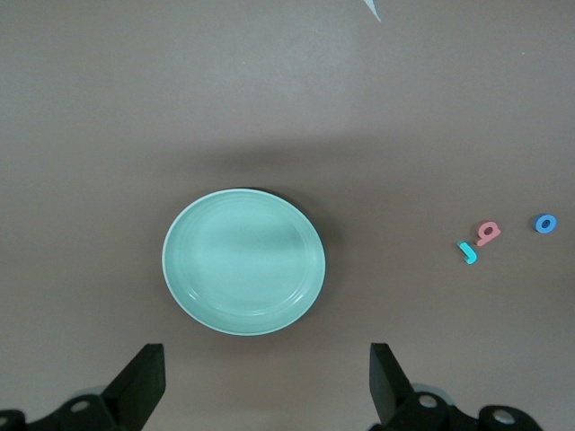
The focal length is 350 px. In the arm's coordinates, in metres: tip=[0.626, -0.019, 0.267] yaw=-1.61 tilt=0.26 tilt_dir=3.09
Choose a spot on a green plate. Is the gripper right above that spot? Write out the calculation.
Green plate: at (244, 261)
Where the gripper would land: (281, 198)
Error right in the image ≈ -0.050 m
Error up in the image ≈ -0.088 m
Image right, in the arm's axes = (cos(yaw), sin(yaw)) = (cos(-1.61), sin(-1.61)) = (-0.039, -0.999)
Image up, in the arm's axes = (-sin(yaw), cos(yaw)) = (0.999, -0.039)
Move = error right * image right + error up * image up = -0.050 * (-0.039, -0.999) + (-0.088) * (0.999, -0.039) = (-0.086, 0.053) m
Goal = tip + move = (0.626, -0.019) + (-0.086, 0.053) = (0.540, 0.034) m
Length of the move = sqrt((-0.086)^2 + 0.053^2) = 0.101 m
Lined up (within 0.02 m)? 0.101 >= 0.02, so no
